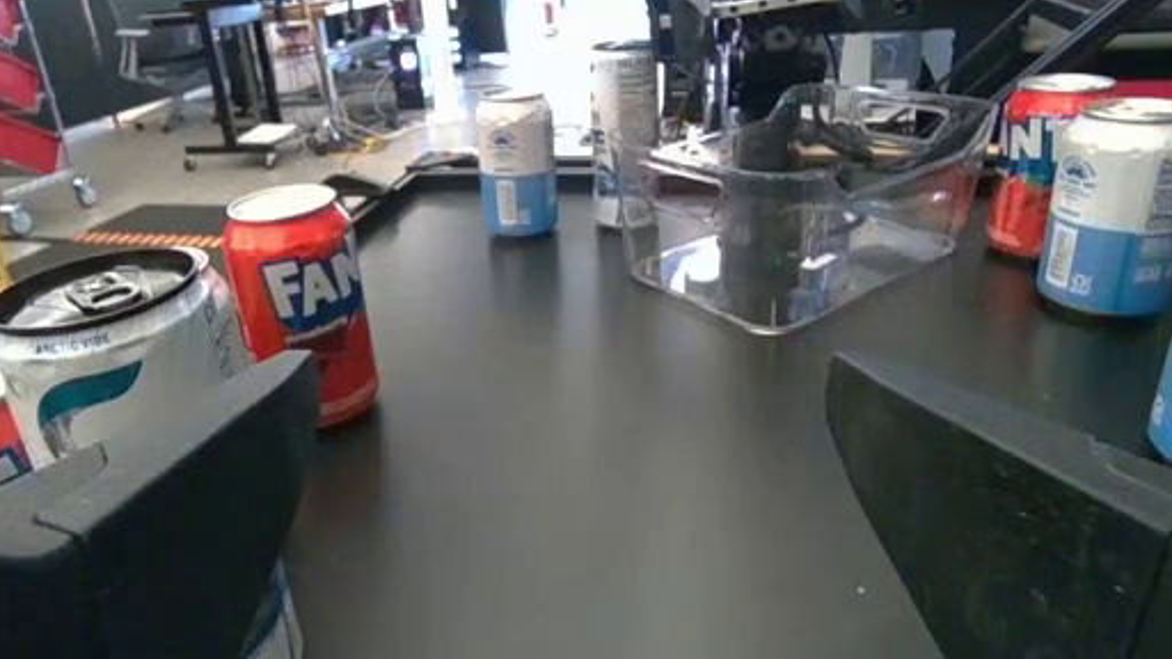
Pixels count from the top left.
Which way does the red can at pixel (1049, 97) travel if it's shoved outward, away from the photo's middle, right or left?
right
Which direction, left or right as seen in the image, should the tall silver can at pixel (621, 65) be nudged to get it farther from the red can at pixel (1049, 97)?
left
